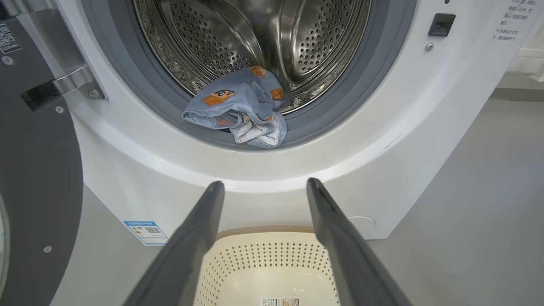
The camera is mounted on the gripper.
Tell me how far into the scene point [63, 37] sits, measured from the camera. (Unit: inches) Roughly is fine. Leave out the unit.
7
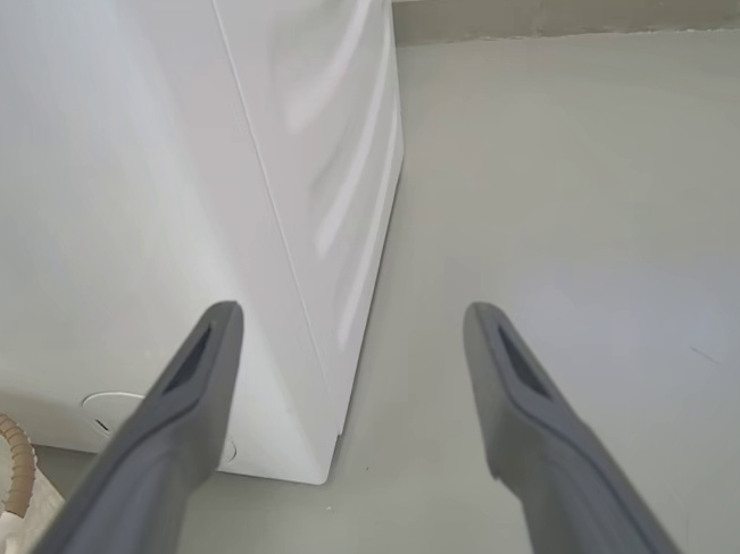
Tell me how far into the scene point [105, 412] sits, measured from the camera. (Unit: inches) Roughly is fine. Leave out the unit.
14
